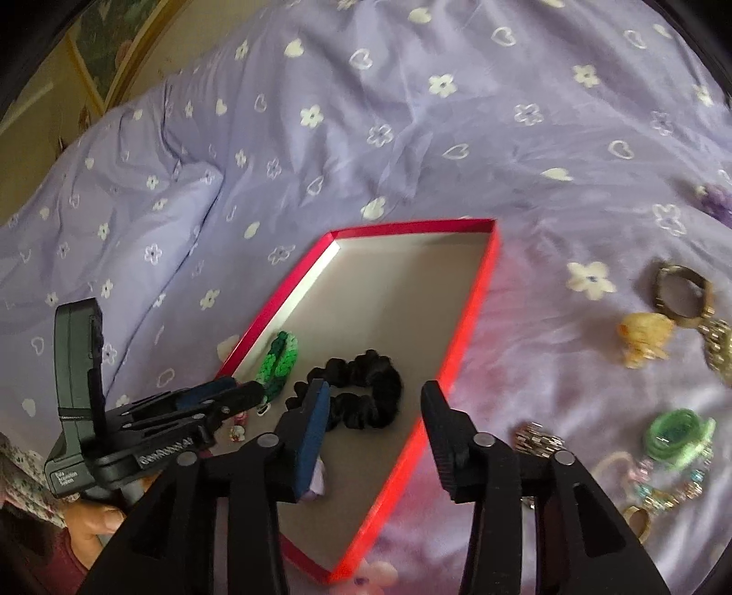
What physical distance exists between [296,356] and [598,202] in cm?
33.9

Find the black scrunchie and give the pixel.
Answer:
(362, 394)

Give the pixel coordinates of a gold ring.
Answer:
(638,520)

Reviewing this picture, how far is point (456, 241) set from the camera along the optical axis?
25.1 cm

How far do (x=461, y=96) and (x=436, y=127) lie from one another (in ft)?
0.230

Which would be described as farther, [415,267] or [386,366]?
[415,267]

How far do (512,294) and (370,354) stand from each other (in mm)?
117

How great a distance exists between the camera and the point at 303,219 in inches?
16.48

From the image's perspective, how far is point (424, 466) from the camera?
14.5 cm

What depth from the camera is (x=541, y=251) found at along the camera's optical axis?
0.677 ft

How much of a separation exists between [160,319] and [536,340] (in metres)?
0.594

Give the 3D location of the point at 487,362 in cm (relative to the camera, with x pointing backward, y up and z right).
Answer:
(-17.3, -3.2, 7.7)

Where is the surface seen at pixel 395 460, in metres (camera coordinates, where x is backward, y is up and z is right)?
(-0.152, -0.087, 0.014)

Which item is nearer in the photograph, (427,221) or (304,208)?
(427,221)

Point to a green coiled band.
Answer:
(677,433)

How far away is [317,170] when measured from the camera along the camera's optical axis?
0.446 meters

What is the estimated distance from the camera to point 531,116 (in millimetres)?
288

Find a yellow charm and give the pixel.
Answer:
(645, 337)

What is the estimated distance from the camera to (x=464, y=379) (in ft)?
0.567

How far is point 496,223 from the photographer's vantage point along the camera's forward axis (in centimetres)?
21.3

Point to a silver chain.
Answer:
(538, 442)

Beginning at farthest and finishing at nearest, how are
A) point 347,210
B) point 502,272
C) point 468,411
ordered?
point 347,210, point 502,272, point 468,411

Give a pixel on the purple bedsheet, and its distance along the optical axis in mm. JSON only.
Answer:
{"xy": [412, 137], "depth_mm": 380}
